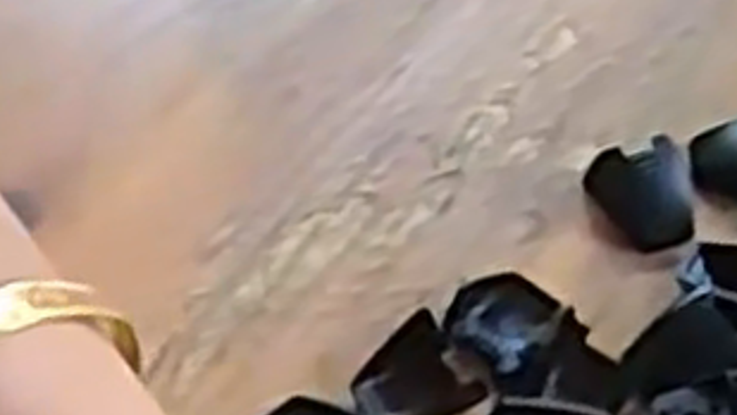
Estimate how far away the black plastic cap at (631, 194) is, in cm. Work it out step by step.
Edge pixels: (620, 146), (649, 254)
True size ~ 2.4 cm
Apparent size = sqrt((649 - 620)**2 + (254 - 146)**2) = 112 px
Focal length ~ 1590 px
Distance = focal length * true size / apparent size = 1590 * 2.4 / 112 = 34.1 cm
